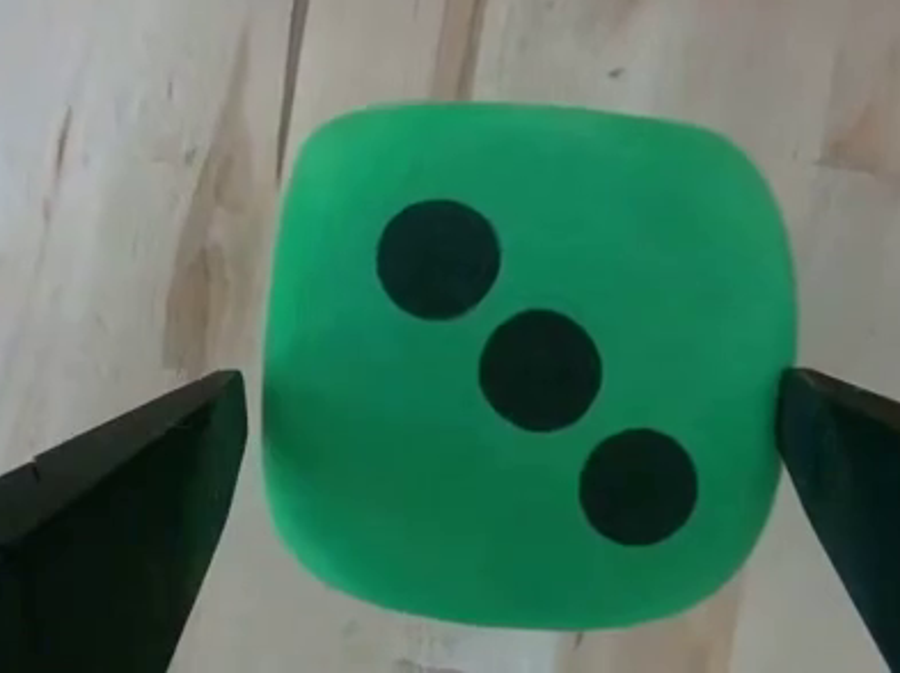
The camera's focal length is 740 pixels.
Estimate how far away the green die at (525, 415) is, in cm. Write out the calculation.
Physical size ~ 7.5 cm
Edge pixels: (514, 626), (543, 107)
Size in pixels = sqrt((543 - 514)**2 + (626 - 107)**2) = 520 px
Distance from the camera = focal length * physical size / size in pixels = 740 * 7.5 / 520 = 10.7 cm
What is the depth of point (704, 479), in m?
0.105
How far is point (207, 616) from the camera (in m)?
0.188
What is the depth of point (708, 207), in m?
0.106
